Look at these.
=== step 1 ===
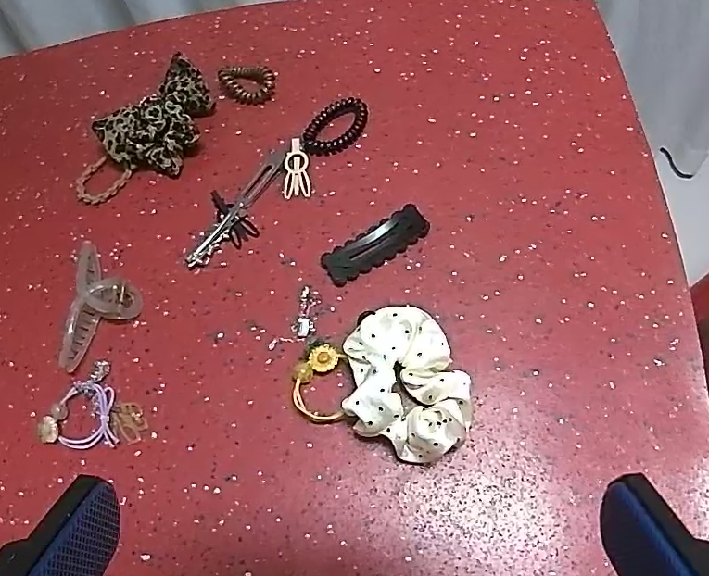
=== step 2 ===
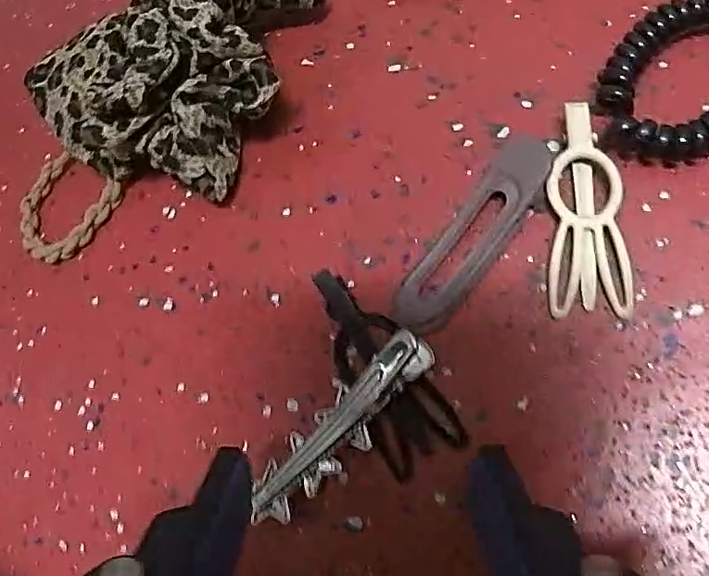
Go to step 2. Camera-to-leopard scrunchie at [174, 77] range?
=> About 0.156 meters.
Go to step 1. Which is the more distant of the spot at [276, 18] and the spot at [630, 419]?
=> The spot at [276, 18].
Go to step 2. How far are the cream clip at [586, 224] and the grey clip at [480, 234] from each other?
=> About 0.027 meters.
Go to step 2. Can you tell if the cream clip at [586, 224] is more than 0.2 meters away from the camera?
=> Nope.
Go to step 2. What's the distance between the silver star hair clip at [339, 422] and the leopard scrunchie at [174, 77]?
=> About 0.110 meters.
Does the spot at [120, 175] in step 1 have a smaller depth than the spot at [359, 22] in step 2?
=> Nope.
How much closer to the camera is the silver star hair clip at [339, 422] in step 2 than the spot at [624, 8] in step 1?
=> 0.569 meters.
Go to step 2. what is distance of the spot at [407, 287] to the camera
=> About 0.144 meters.
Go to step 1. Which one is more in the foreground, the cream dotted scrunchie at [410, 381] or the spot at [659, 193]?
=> The cream dotted scrunchie at [410, 381].
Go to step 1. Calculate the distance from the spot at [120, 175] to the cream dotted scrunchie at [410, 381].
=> About 0.318 meters.
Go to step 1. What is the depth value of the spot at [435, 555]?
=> About 0.321 meters.
